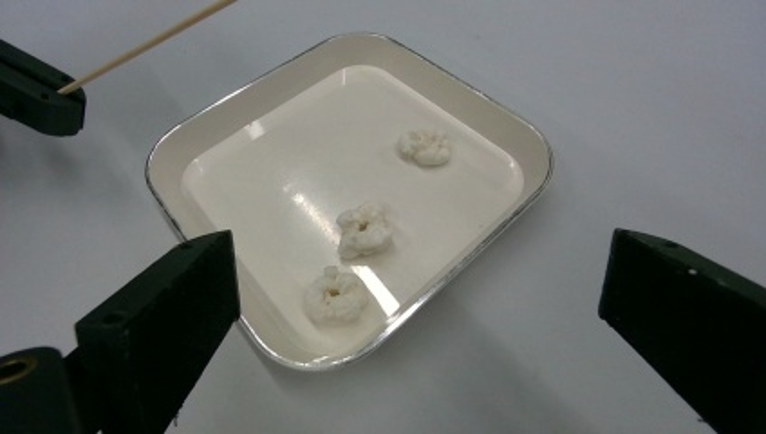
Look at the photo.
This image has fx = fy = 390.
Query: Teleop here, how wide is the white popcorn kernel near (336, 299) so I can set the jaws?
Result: 22 mm.
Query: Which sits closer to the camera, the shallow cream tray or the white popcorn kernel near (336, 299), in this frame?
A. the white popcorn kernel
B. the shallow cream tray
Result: A
